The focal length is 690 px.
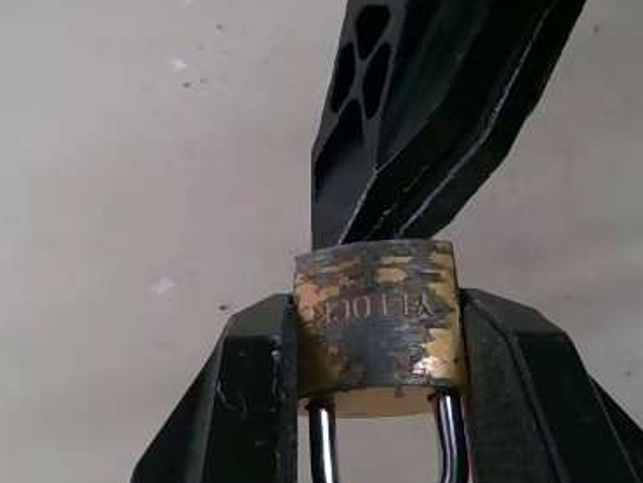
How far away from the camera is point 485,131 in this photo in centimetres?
10.2

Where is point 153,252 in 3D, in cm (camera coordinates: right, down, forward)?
(-4.9, 0.3, 20.2)

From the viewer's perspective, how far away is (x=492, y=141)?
0.103m

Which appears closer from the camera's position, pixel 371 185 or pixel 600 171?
pixel 371 185

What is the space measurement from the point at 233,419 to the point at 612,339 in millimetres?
122

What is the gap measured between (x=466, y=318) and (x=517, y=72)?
3.7cm

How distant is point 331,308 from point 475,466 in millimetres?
28

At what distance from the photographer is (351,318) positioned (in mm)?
92

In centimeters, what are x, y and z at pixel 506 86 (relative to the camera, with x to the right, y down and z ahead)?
(2.7, -2.3, 10.0)

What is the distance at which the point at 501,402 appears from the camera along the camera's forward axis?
77 millimetres

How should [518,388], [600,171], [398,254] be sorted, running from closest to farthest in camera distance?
[518,388] < [398,254] < [600,171]

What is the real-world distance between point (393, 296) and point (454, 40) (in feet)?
0.123

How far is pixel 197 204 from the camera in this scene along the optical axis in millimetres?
209

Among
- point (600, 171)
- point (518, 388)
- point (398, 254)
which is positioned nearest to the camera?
point (518, 388)

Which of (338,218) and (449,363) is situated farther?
(338,218)

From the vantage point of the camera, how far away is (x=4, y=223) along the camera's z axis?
0.725 feet

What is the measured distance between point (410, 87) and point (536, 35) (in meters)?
0.019

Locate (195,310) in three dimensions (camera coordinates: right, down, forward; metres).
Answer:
(-0.035, 0.019, 0.189)

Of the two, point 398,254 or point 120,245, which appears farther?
point 120,245

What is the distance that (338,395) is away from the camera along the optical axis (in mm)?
91

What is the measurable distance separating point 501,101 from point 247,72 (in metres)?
0.148

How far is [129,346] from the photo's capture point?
18.7 cm

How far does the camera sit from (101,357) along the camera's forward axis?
0.187 metres
